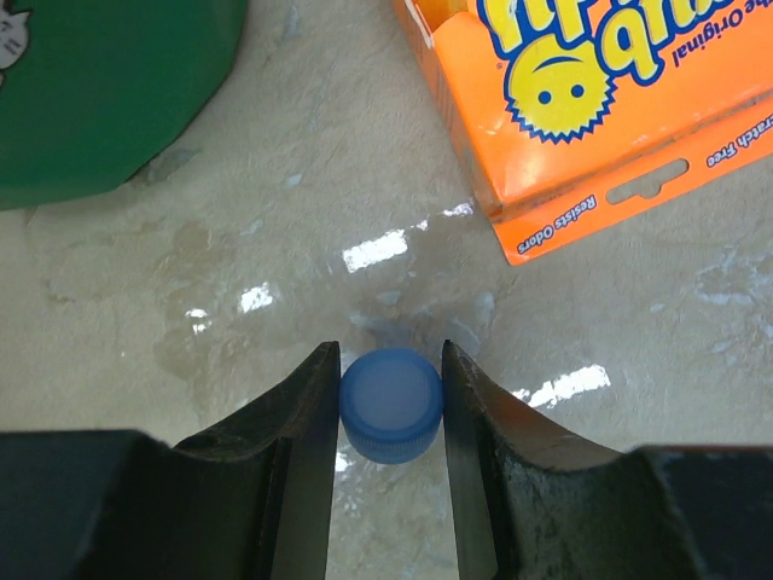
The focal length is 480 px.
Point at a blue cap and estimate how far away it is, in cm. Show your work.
Position in the image: (390, 405)
Edges: (391, 348), (391, 463)
Size in pixels = 463 - 348 = 115 px
Physical size ≈ 3.1 cm
Distance = focal length · physical size / size in pixels = 480 · 3.1 / 115 = 12.9 cm
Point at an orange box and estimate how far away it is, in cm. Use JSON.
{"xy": [580, 109], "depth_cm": 11.5}
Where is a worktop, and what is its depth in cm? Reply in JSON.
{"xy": [242, 242], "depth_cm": 17.0}
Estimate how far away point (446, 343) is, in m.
0.15
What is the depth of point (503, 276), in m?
0.16
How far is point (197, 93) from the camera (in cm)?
15.0
